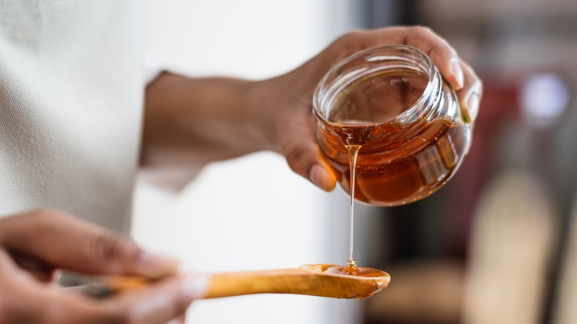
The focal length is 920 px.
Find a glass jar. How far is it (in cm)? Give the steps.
Position in the image: (390, 125)
Edges: (351, 55), (428, 194)
Apparent span = sqrt((428 - 351)**2 + (194 - 55)**2) = 159 px
Actual span ~ 8.0 cm
Distance from the camera = focal length * actual span / apparent span = 920 * 8.0 / 159 = 46.3 cm
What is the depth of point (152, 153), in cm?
62.4
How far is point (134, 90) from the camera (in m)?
0.559
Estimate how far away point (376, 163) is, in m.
0.454
